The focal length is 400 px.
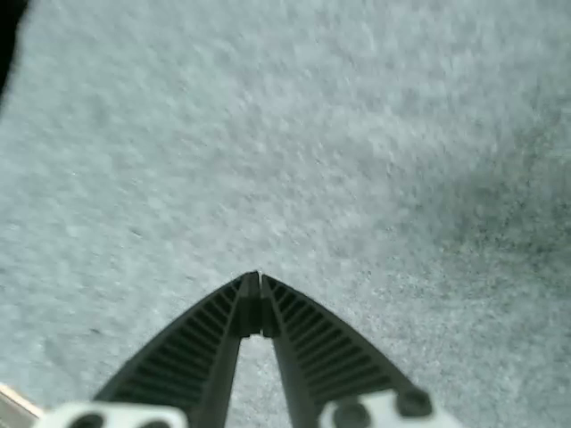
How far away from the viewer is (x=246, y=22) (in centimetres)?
28.5

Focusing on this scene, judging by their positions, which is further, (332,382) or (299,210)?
(299,210)

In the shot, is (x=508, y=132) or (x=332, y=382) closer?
(x=332, y=382)

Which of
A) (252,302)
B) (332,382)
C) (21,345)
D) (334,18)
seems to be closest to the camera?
(332,382)

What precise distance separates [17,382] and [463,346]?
332 millimetres

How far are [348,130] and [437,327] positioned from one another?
5.24 inches

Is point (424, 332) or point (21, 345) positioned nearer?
point (424, 332)

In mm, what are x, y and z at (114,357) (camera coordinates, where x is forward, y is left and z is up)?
(297, 125, -104)

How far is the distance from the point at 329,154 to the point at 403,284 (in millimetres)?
95

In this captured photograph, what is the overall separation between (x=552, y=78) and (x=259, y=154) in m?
0.181

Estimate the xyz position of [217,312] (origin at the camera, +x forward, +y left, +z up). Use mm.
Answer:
(113, 19, -27)

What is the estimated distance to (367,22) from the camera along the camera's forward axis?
0.262 m

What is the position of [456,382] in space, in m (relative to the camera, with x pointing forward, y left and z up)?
(0.234, -0.100, -0.097)

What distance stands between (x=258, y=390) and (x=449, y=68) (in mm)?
238

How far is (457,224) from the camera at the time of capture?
24.1 cm

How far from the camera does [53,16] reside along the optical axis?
33.0 cm

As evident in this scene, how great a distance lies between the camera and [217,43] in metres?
0.290

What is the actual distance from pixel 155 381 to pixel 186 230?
0.211m

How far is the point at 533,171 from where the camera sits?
23.1 cm

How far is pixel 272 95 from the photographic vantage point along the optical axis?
0.277m

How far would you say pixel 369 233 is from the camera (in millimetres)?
254

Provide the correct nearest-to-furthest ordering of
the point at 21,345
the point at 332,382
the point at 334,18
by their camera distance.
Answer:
1. the point at 332,382
2. the point at 334,18
3. the point at 21,345

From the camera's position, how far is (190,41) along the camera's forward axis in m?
0.296
